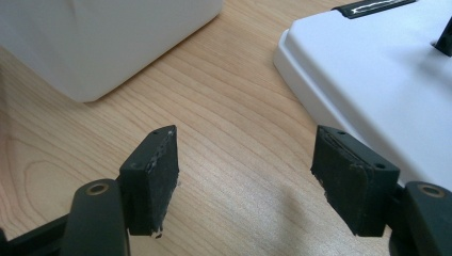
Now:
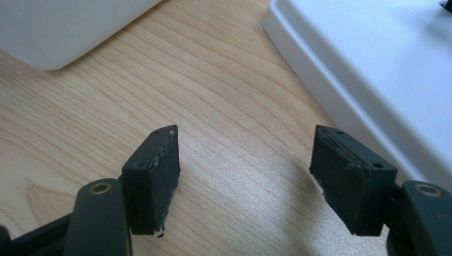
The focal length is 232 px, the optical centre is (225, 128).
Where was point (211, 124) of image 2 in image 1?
[228, 151]
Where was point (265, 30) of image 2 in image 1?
[275, 65]
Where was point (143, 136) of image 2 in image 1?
hidden
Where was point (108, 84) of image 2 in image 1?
[137, 115]
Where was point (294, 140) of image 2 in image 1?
[302, 166]
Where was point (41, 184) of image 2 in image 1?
hidden
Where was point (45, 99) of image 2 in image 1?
[84, 128]
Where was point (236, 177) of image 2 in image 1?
[250, 199]
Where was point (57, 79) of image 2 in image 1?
[94, 110]
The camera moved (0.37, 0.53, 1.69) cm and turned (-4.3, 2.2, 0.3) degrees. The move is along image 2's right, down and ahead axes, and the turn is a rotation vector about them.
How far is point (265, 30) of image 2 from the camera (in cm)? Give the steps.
Same point in image 1: (275, 65)
Lens distortion: small
Without the rotation = (275, 65) rotated by (4.3, -2.2, -0.3) degrees = (266, 46)
Shift in y = 46 - 30 = 16 px
Pixels from centre = 46 - 128 = -82 px
Depth = (focal length * move down - pixels from centre * move ahead) / shift = (232 * 0.53 - (-82) * 1.69) / 16 = (122.96 - (-138.58)) / 16 = 261.54 / 16 = 16.3 cm
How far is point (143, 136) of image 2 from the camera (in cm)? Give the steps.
Same point in image 1: hidden, so can't triangulate
Estimated depth: about 12.0 cm
